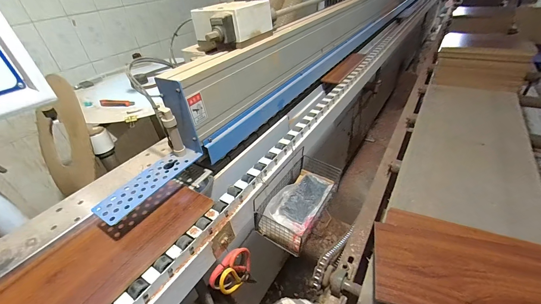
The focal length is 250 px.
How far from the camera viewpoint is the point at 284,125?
0.88 m

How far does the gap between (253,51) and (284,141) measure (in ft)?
0.86

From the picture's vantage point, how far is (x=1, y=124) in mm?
1519

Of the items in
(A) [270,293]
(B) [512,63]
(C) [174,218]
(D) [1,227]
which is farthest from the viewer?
(B) [512,63]

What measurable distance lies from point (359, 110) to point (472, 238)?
50.94 inches

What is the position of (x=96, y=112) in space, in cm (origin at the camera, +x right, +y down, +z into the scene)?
(-70.2, -16.0, 100.9)

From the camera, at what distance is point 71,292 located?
1.345 ft

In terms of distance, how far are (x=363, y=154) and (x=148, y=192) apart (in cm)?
187.5

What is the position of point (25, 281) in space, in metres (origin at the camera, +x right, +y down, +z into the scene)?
(-0.415, 0.220, 0.424)

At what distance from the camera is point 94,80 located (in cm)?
135.6

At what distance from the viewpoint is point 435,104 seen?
4.001 feet

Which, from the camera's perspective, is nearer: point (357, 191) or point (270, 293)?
point (270, 293)

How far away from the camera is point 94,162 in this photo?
0.92 metres

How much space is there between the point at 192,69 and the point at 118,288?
17.07 inches

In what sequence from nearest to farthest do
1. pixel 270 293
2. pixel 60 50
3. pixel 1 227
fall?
1. pixel 1 227
2. pixel 270 293
3. pixel 60 50

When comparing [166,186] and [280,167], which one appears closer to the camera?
[166,186]

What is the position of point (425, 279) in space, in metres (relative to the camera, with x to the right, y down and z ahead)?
(0.318, 0.261, 0.514)

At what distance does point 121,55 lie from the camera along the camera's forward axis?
2.01 meters

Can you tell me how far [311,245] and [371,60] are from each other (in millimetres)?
1075

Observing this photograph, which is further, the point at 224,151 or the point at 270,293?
the point at 270,293

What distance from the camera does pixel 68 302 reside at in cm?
39.7

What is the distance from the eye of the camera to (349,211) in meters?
1.64

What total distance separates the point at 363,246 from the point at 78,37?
88.74 inches
